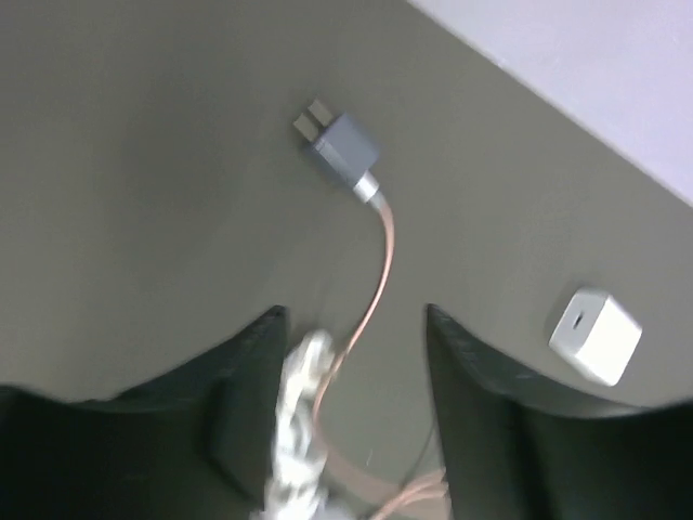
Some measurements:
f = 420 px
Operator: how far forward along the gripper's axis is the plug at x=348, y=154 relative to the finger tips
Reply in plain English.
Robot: In the pointing direction, the distance still to close between the jaws and the plug at x=348, y=154 is 12.3 centimeters.
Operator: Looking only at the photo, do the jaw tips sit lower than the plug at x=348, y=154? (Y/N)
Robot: Y.
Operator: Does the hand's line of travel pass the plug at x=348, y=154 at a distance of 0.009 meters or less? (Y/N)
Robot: N
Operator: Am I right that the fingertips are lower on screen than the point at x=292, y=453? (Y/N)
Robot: N.
